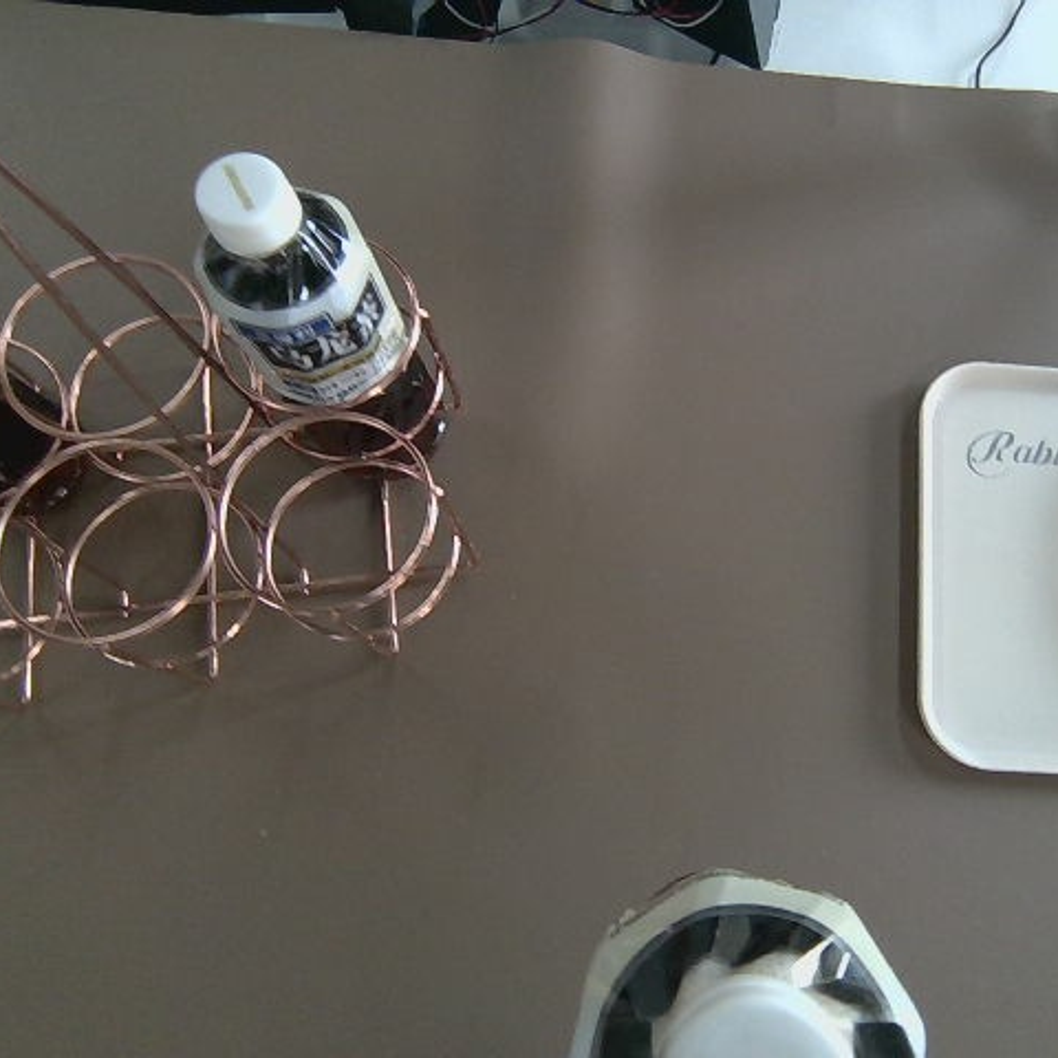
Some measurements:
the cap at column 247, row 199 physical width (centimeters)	3.0
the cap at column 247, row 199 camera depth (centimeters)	32.7
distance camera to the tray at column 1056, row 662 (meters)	0.528
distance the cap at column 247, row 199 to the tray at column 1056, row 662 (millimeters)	425
